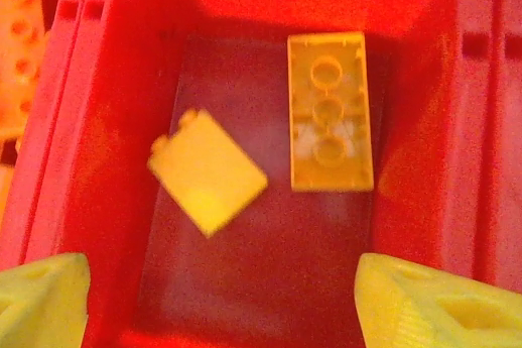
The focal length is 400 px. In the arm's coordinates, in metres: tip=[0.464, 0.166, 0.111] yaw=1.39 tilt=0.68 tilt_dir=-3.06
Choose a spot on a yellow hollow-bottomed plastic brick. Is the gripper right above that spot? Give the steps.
Yellow hollow-bottomed plastic brick: at (329, 78)
Going straight down, the gripper lands at: (262, 240)
Gap right in the picture ≈ 0.032 m
Gap up in the picture ≈ 0.067 m
Picture right, in the arm's axes = (cos(yaw), sin(yaw)) = (cos(1.39), sin(1.39)) = (0.180, 0.984)
Picture up, in the arm's axes = (-sin(yaw), cos(yaw)) = (-0.984, 0.180)
Move = gap right × picture right + gap up × picture up = 0.032 × (0.180, 0.984) + 0.067 × (-0.984, 0.180) = (-0.060, 0.044) m
Goal = tip + move = (0.464, 0.166) + (-0.060, 0.044) = (0.404, 0.210) m
Length of the move = √((-0.060)² + 0.044²) = 0.074 m
Lined up (within 0.02 m)? 0.074 ≥ 0.02, so no
